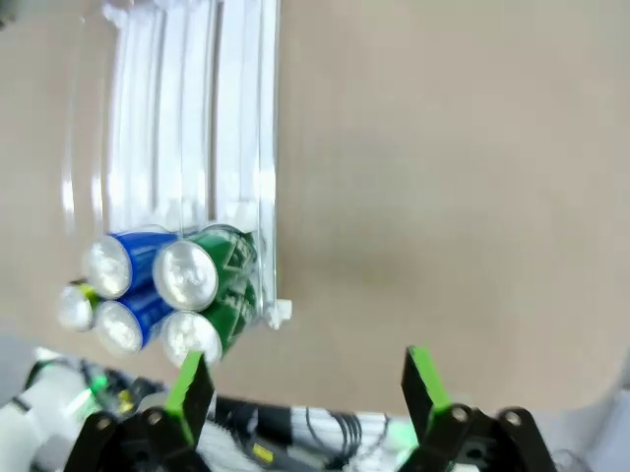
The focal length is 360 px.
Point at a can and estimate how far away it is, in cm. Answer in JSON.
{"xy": [195, 269], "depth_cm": 24.4}
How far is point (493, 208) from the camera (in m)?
0.34
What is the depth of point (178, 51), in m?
0.35
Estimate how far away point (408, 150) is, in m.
0.34
